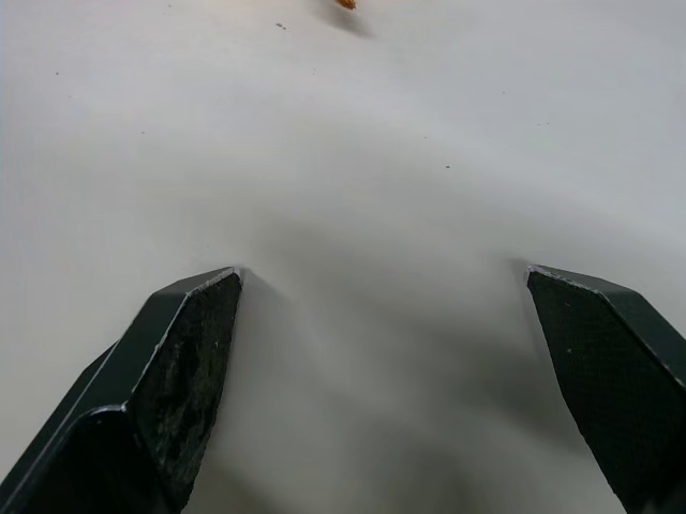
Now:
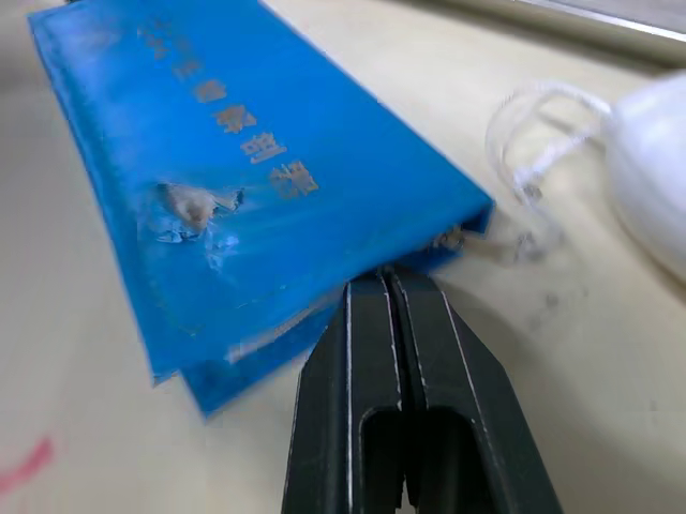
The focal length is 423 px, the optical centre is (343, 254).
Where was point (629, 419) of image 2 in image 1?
[174, 36]
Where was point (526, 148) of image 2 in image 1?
out of view
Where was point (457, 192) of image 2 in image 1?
out of view
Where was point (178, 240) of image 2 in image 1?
out of view
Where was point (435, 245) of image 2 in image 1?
out of view
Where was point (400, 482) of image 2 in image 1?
on the gripper
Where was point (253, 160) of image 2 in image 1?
out of view
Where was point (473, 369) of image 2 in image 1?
on the gripper
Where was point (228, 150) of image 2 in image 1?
out of view
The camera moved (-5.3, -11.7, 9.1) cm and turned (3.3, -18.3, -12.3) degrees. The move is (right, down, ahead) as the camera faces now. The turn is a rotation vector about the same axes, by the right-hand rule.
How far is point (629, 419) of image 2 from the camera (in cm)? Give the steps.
In image 1: (174, 36)
Lens distortion: small
With the camera's turn undone = (174, 36) rotated by (-3.3, 18.3, 12.3) degrees = (362, 62)
Parallax in y = 62 - 419 = -357 px
Pixels from centre = 62 - 254 = -192 px
Depth = (focal length * move down - pixels from centre * move ahead) / parallax = (423 * (-11.7) - (-192) * 9.1) / (-357) = (-4949.1 - (-1747.2)) / (-357) = -3201.9 / (-357) = 9.0 cm
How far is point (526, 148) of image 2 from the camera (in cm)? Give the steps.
In image 1: out of view, so can't triangulate
Estimated depth: about 13.8 cm
